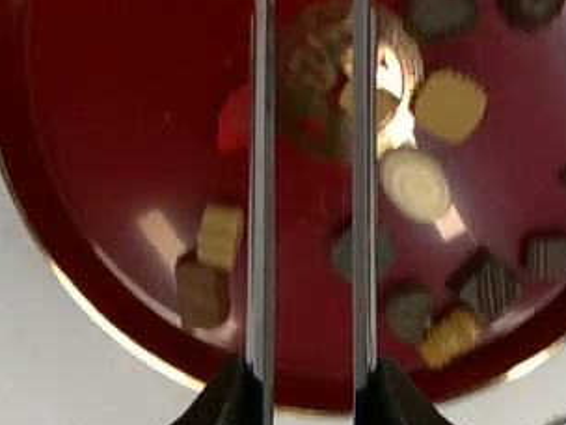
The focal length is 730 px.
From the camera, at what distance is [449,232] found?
336 mm

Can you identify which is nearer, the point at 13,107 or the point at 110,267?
the point at 13,107

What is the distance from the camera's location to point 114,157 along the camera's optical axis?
34.2 centimetres

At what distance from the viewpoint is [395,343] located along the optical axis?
341 mm

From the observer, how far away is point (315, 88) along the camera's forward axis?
327mm

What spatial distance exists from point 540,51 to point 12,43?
0.23 metres

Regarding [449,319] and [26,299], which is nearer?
[449,319]

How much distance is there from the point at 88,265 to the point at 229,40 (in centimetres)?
12.1

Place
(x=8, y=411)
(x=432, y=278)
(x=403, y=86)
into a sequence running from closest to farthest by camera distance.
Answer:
1. (x=403, y=86)
2. (x=432, y=278)
3. (x=8, y=411)

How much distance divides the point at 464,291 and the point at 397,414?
0.23m

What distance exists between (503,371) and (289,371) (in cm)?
10.3

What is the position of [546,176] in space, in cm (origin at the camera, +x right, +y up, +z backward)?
(11.9, 1.6, -32.7)

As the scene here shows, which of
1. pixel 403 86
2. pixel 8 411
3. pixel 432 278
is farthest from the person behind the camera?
pixel 8 411

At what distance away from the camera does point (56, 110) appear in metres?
0.34

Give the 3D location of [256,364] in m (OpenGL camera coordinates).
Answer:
(-0.005, -0.029, -0.140)

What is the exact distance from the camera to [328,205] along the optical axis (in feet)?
1.10

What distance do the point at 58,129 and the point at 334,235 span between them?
0.13 metres

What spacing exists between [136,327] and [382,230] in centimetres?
12.2

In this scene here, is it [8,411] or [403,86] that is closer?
[403,86]

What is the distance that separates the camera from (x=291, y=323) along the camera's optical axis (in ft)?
1.15

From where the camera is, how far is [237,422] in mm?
108

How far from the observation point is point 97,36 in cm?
33.2

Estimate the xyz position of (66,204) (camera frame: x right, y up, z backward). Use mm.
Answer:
(-100, 3, -347)
